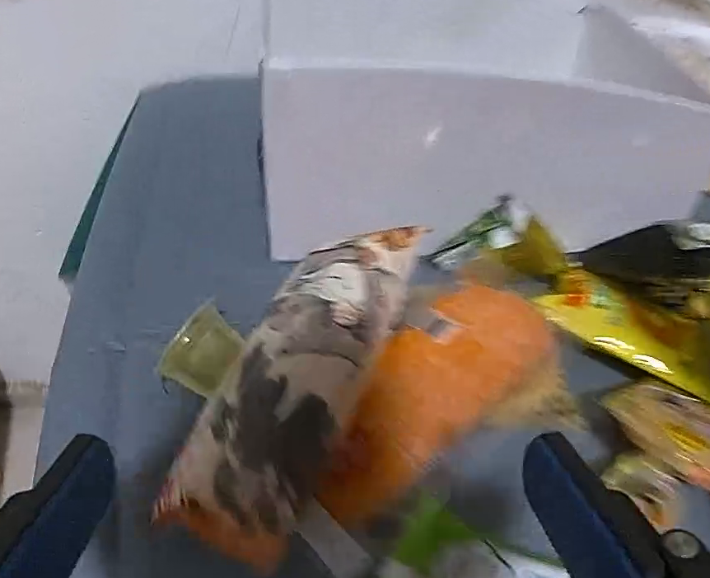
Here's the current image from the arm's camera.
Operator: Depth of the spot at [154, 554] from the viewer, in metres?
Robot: ~0.173 m
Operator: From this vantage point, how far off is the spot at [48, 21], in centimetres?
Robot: ~35.6 cm
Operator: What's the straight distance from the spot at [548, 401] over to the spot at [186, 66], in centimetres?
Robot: ~41.4 cm
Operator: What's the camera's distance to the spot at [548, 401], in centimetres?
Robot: ~22.0 cm
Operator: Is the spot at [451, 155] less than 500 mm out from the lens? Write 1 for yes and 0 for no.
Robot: 1
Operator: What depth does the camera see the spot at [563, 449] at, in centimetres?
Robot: ~10.2 cm
